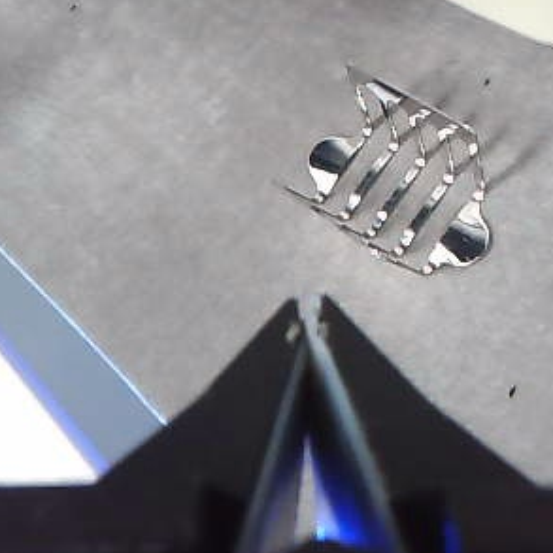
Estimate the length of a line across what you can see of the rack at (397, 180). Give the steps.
Physical size: about 10.7 cm
Edges: (323, 138), (489, 224)
Apparent size = sqrt((489 - 323)^2 + (224 - 138)^2) = 187 px
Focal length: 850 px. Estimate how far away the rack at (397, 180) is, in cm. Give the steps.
Depth = focal length * physical size / apparent size = 850 * 10.7 / 187 = 48.6 cm
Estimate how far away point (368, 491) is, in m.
0.082
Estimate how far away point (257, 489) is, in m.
0.080
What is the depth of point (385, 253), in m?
0.451
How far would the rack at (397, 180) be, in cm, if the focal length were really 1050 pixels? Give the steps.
Depth = focal length * physical size / apparent size = 1050 * 10.7 / 187 = 60.1 cm
